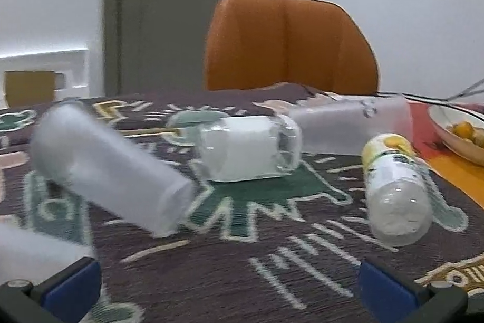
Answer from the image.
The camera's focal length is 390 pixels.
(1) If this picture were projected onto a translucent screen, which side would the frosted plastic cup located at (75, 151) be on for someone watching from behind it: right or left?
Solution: right
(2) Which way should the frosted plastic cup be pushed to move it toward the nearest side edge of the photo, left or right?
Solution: left
